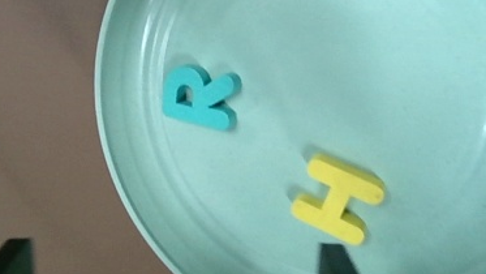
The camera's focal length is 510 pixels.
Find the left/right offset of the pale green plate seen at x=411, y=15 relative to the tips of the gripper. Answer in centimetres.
right by 8.7 centimetres
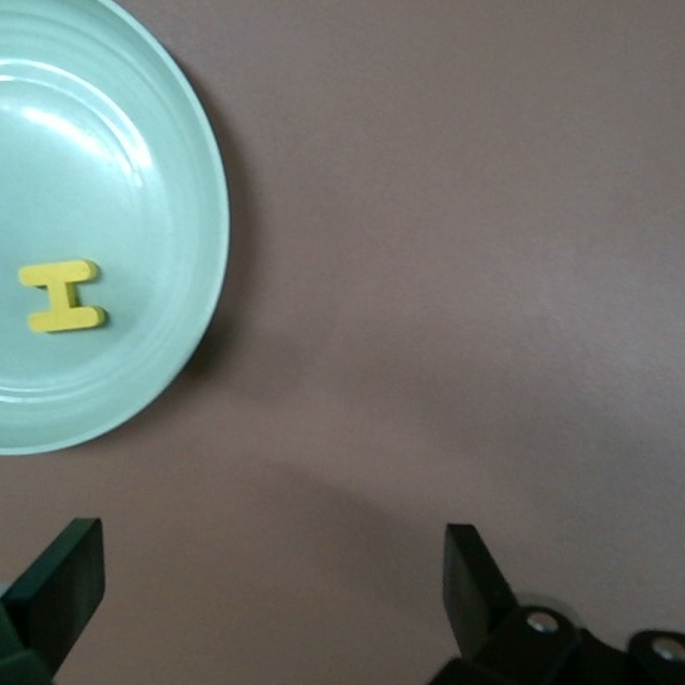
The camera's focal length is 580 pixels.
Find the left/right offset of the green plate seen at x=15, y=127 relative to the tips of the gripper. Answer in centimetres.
left by 11.8 centimetres
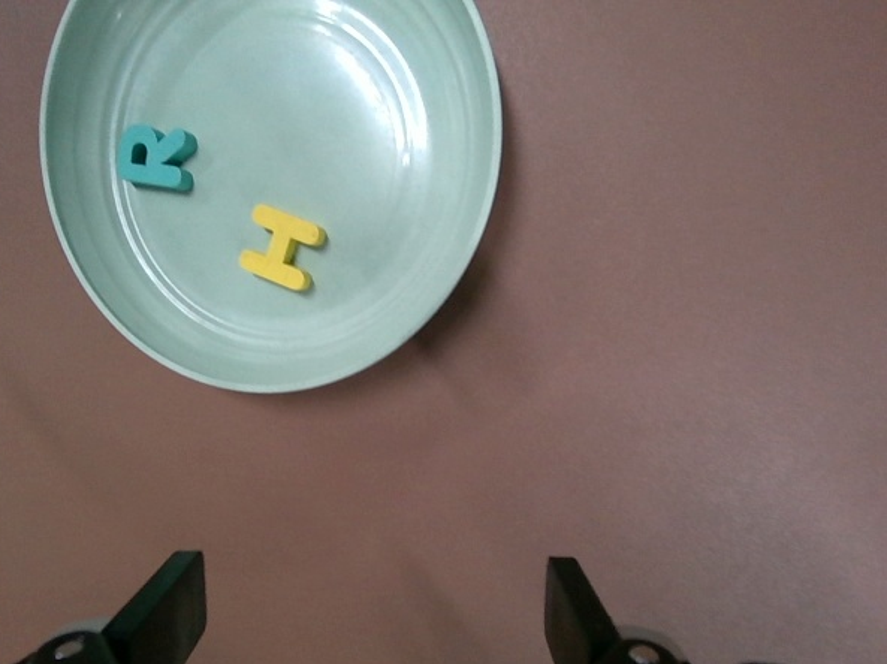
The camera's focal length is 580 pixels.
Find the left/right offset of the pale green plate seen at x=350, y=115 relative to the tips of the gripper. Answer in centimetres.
left by 1.6 centimetres
